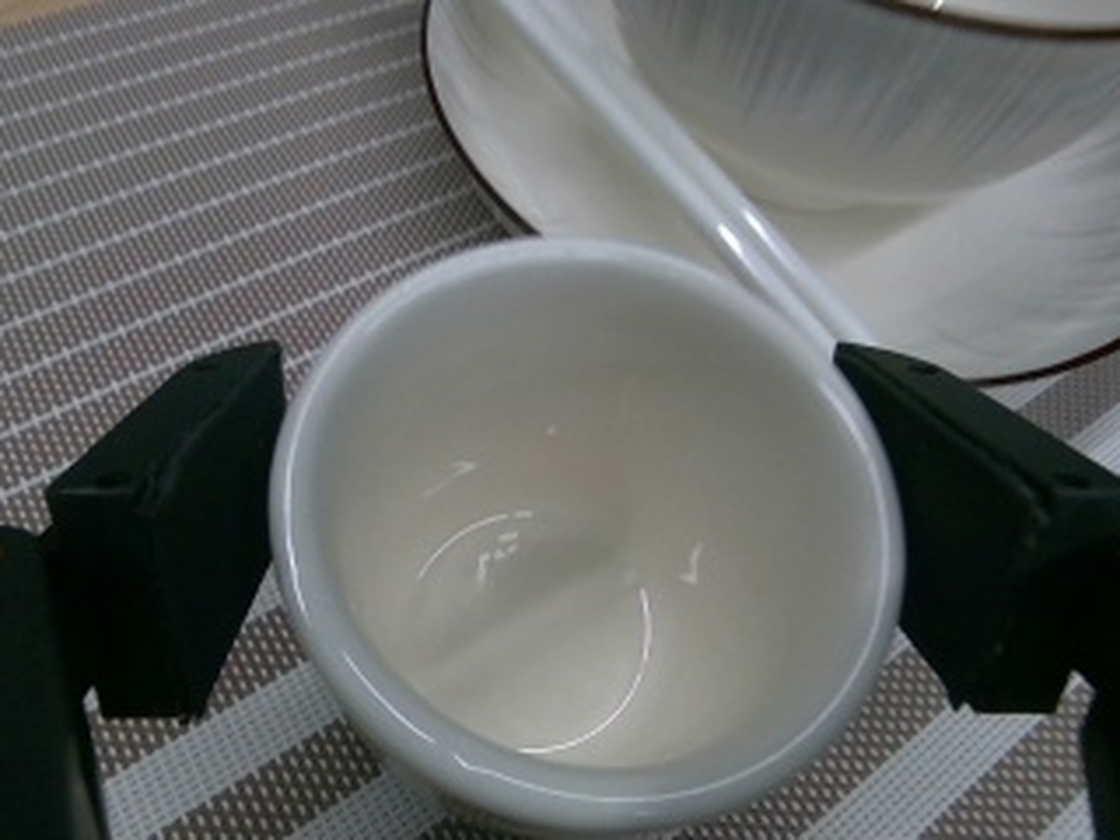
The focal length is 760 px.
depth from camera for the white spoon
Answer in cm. approximately 15.2cm
